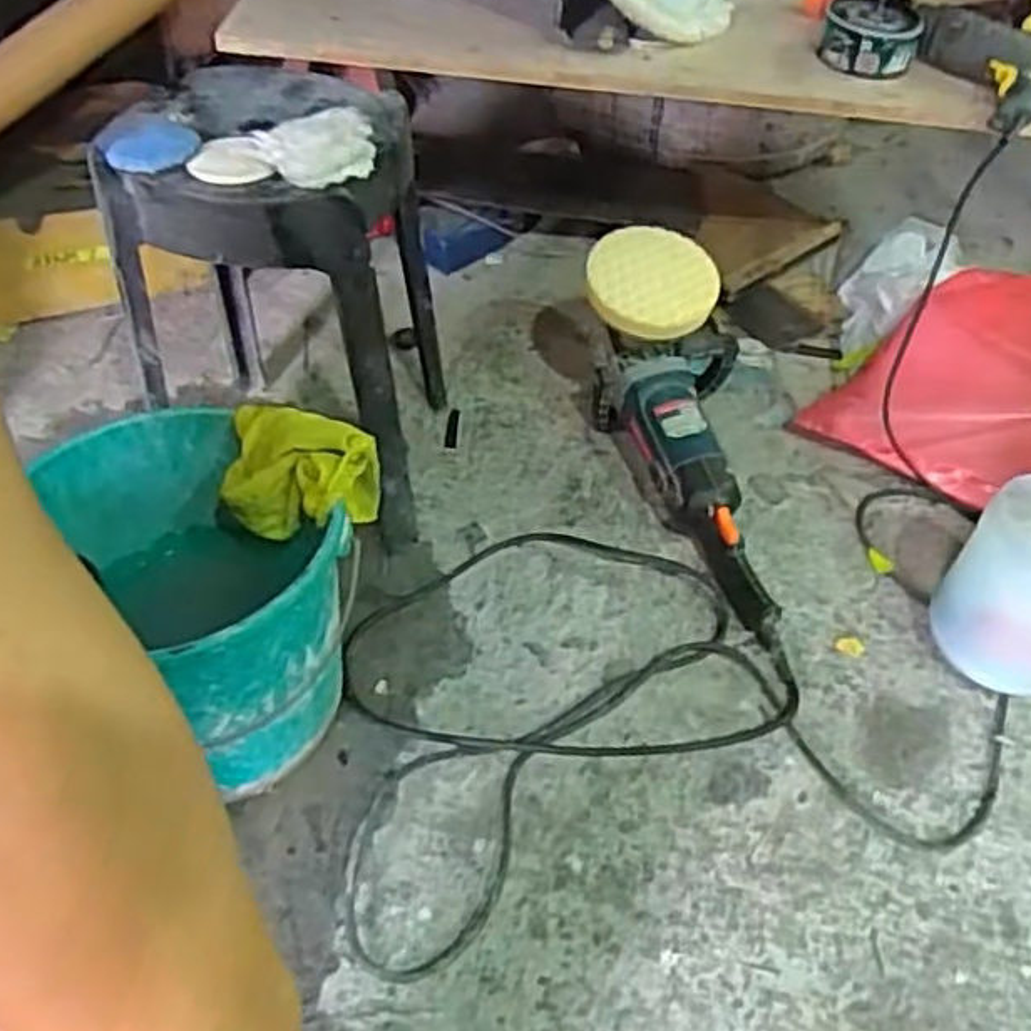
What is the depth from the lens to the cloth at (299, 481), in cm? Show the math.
Edges: (219, 488), (380, 488)
Real size across the view ~ 14.2 cm
Apparent size = 380 - 219 = 161 px
Focal length ~ 980 px
Distance from the camera = focal length * real size / apparent size = 980 * 14.2 / 161 = 86.4 cm
